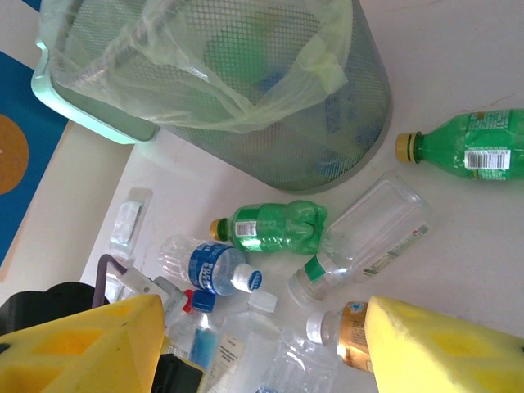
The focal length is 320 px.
Operator: Which sideways direction should the gripper take to stay clear of the blue-labelled bottle at (210, 266)?
Robot: Right.
Operator: Which way must the blue-labelled bottle at (210, 266) move to reach the bin at (327, 123), left or right?
Robot: Right.
Operator: So, is the crushed green bottle at (278, 225) currently left of my fingers?
Robot: No.
Operator: Assess: does a 0.6 m forward motion of the gripper leave the fingertips short of the blue-labelled bottle at (210, 266)?
Robot: No.
